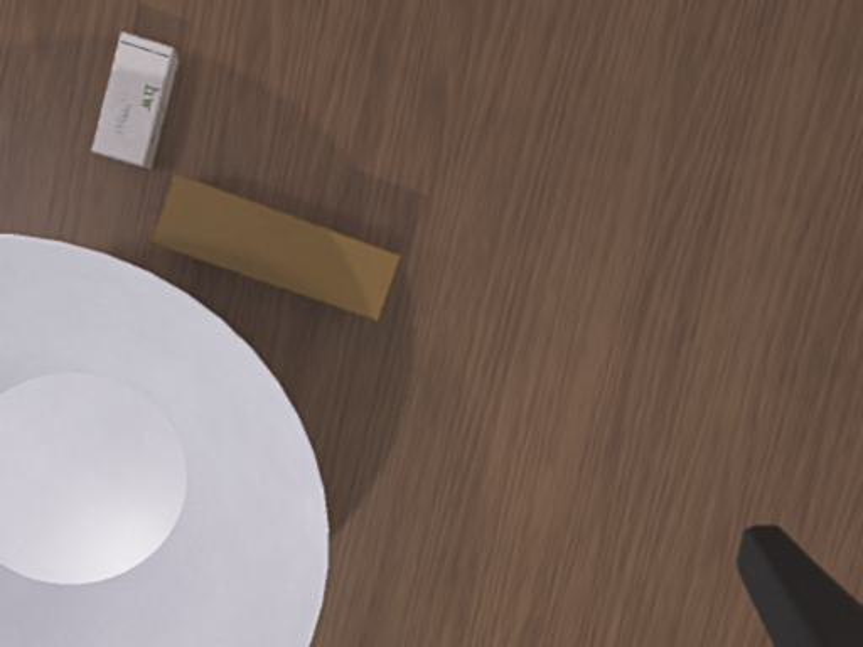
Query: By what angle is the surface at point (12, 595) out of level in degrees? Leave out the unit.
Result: 50
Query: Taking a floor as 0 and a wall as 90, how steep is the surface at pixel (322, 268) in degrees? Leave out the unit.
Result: 0
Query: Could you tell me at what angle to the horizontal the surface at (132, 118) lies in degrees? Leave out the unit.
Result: 0
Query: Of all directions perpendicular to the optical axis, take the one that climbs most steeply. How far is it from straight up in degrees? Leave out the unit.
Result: 78
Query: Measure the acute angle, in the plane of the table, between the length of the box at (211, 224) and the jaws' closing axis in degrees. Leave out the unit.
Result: 20
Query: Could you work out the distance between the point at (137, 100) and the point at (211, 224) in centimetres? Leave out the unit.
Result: 6
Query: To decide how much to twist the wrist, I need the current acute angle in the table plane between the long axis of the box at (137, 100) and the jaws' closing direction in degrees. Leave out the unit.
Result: 74
